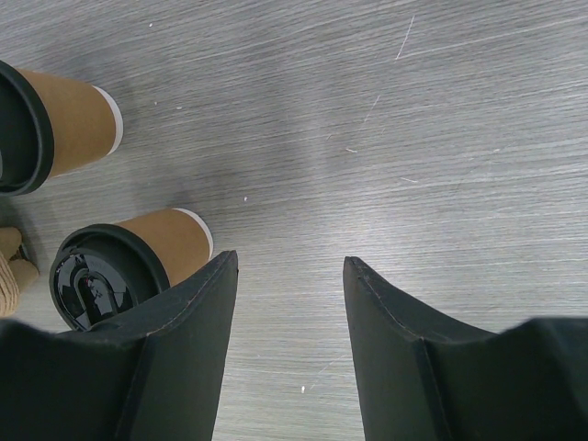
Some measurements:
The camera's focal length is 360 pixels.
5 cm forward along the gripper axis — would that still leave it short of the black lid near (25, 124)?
yes
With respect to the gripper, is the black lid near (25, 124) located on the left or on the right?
left
